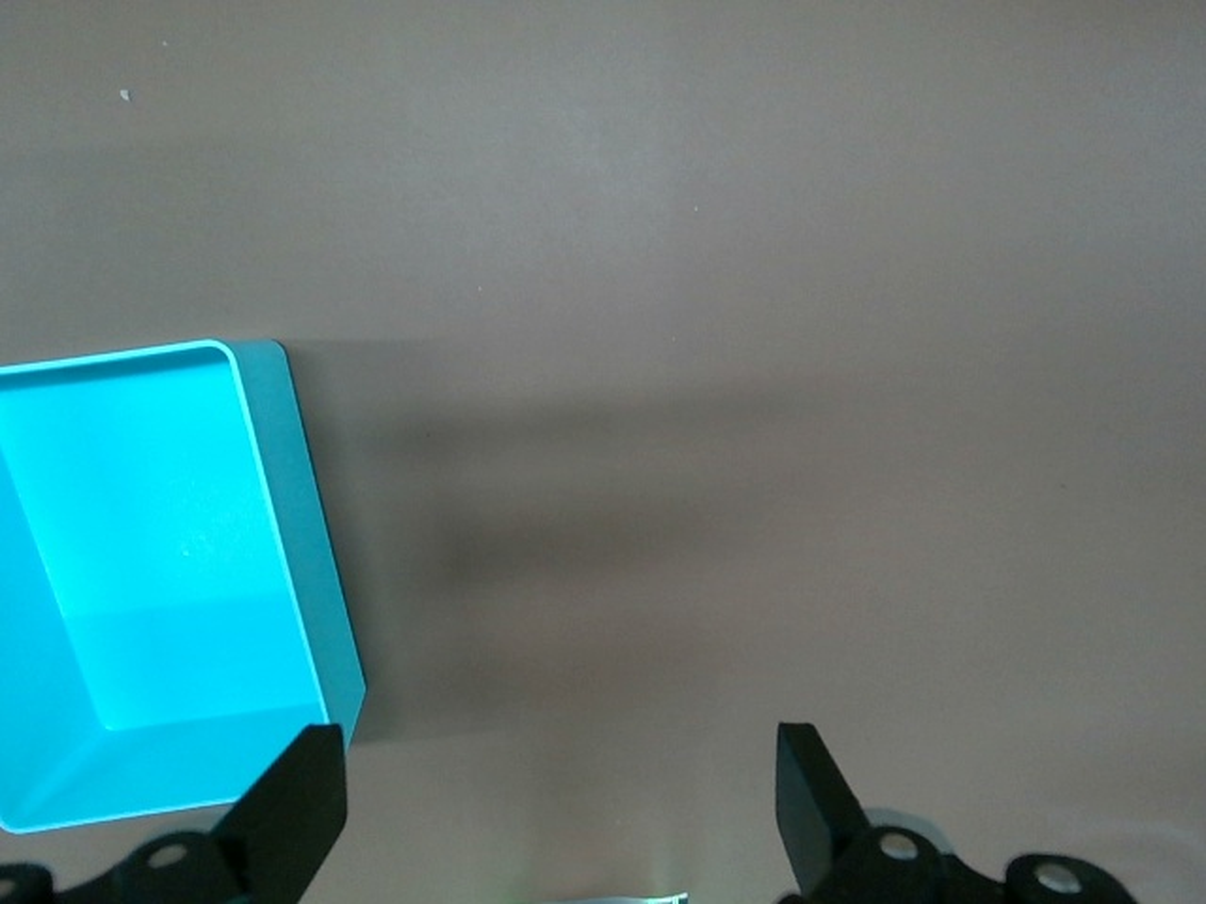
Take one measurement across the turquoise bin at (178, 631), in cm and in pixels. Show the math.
Real size ≈ 33.4 cm
Opposite edges: (128, 352), (190, 807)
Size in the image = √((190 − 128)² + (807 − 352)²) = 459 px
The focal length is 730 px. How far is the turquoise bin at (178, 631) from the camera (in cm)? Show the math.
Depth = focal length × real size / size in the image = 730 × 33.4 / 459 = 53.1 cm
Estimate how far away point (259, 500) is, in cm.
56.0
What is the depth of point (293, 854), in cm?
12.6
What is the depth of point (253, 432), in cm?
44.0
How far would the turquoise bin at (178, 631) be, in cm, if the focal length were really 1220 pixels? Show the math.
Depth = focal length × real size / size in the image = 1220 × 33.4 / 459 = 88.8 cm
